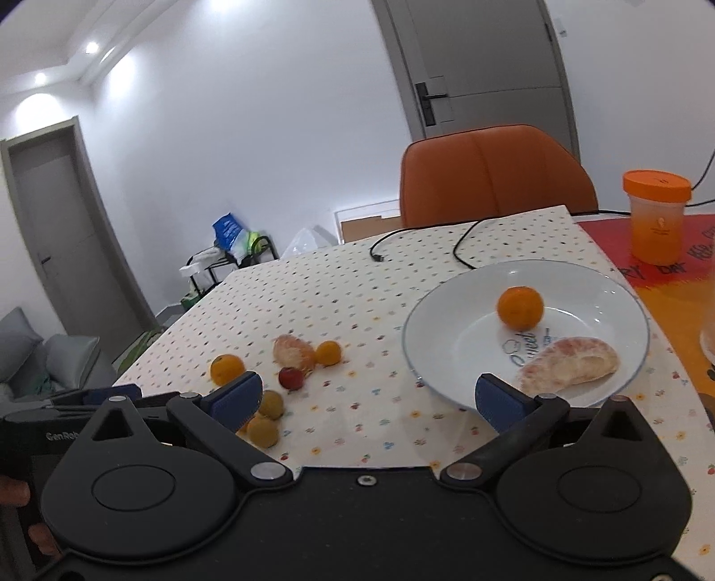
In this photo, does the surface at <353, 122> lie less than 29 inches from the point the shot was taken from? No
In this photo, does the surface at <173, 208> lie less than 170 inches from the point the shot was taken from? Yes
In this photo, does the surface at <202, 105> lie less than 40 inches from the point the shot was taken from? No
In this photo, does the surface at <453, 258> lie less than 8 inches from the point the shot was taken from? No
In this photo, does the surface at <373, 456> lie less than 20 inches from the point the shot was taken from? Yes
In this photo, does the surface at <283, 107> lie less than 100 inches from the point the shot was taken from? Yes
